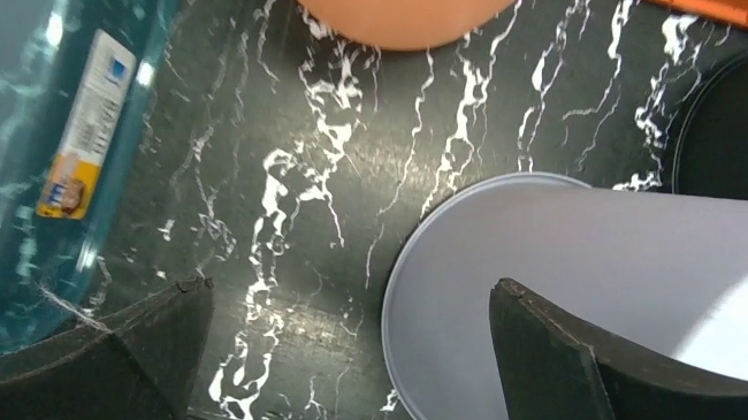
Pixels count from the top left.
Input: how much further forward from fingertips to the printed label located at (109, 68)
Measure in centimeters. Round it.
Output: about 22 cm
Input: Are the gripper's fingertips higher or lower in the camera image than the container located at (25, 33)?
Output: lower
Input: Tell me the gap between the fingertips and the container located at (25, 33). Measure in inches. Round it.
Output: about 14 in
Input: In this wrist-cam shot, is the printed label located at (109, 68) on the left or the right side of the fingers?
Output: left
